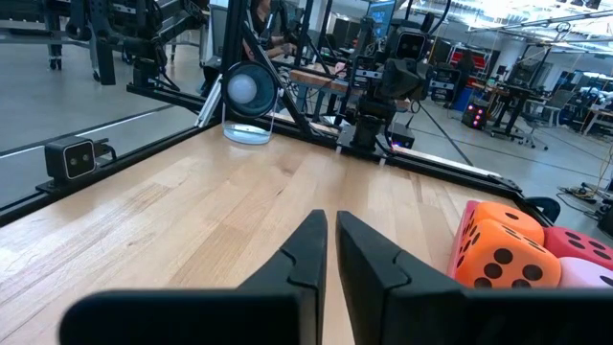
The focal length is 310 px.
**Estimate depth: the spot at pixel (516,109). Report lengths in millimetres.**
4831

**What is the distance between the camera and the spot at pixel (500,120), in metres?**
4.952

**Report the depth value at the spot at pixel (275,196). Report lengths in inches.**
19.4

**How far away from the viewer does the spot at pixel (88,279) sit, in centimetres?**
28.0

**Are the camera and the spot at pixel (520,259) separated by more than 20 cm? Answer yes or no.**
Yes

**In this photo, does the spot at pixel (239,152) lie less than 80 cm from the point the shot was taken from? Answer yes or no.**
Yes

